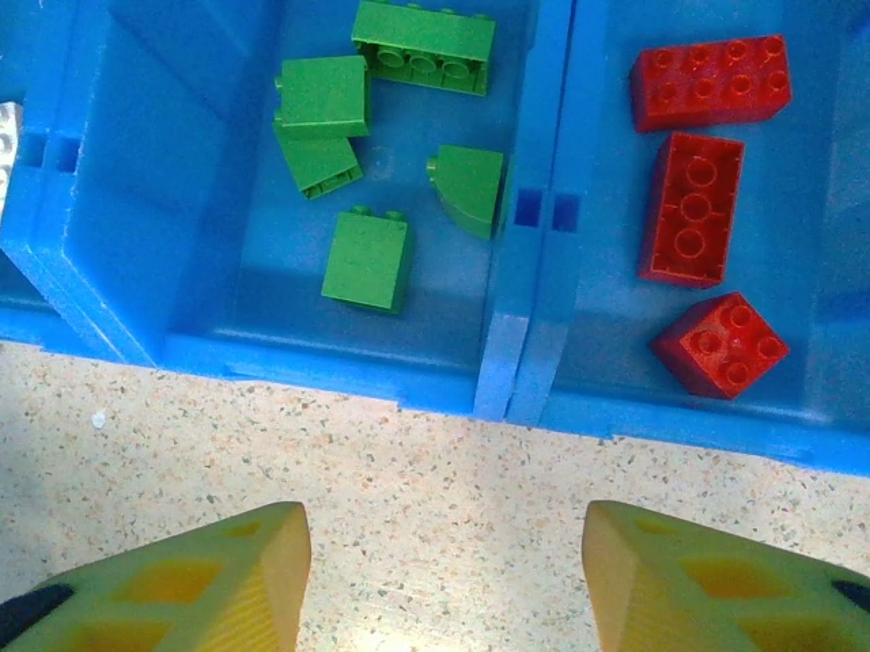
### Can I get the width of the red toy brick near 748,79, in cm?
3.5 centimeters

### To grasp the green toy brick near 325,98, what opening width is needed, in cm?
4.0 centimeters

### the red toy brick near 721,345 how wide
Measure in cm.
4.2 centimeters

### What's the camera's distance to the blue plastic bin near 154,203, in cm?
19.8 centimeters

